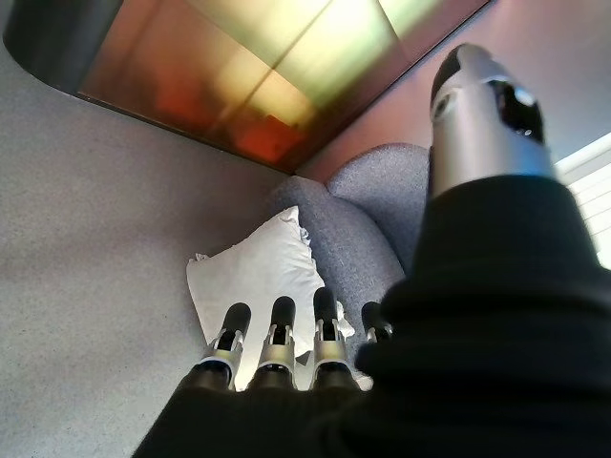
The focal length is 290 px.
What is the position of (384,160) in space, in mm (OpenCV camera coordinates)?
(291, -267, 1060)

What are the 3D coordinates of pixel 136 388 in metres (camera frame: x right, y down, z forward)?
(-0.376, 0.346, 0.652)

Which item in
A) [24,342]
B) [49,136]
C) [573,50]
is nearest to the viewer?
[24,342]

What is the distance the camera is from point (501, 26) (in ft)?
4.085

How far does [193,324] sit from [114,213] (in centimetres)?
38.6

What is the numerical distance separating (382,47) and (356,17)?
0.226 metres

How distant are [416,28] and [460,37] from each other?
0.751ft

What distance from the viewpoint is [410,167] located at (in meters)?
1.158

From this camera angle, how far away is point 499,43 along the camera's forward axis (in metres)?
1.251

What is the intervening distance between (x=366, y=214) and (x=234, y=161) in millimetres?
671

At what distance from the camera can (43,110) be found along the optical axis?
0.813 metres

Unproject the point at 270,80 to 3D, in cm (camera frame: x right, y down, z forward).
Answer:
(-13.9, -63.7, 121.0)

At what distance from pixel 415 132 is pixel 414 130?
1.2 centimetres

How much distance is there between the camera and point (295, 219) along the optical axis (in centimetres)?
87.0

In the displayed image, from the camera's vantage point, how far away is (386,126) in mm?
1539

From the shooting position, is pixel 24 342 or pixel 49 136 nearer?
pixel 24 342

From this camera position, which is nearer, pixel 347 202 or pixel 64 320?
pixel 64 320

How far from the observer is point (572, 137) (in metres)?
1.118

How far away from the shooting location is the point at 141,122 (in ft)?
3.495

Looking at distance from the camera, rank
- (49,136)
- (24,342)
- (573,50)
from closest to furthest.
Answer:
1. (24,342)
2. (49,136)
3. (573,50)

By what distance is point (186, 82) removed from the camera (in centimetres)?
106.8

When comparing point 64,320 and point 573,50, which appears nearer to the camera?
point 64,320

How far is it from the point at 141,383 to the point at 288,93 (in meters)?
1.203
